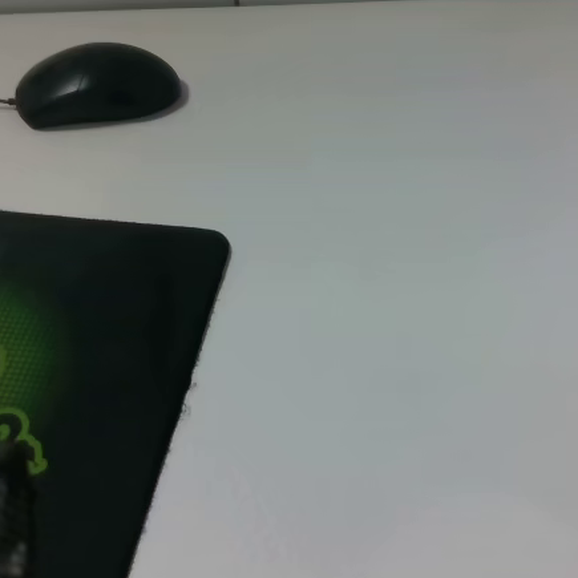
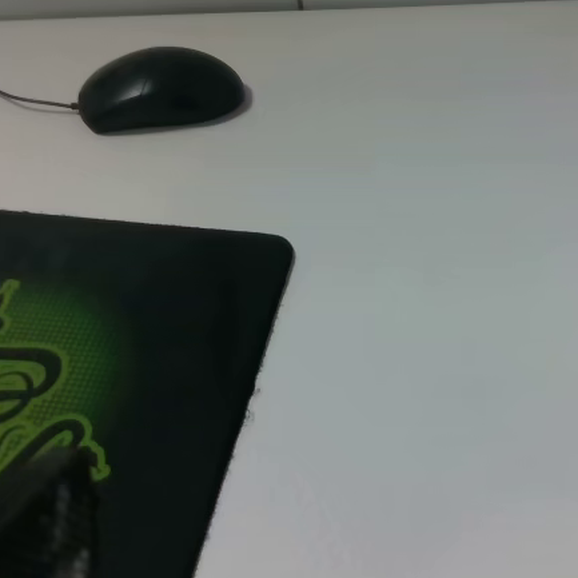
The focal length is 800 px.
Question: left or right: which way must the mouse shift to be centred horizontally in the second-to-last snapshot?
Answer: right

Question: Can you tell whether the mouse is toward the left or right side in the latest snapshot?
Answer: left

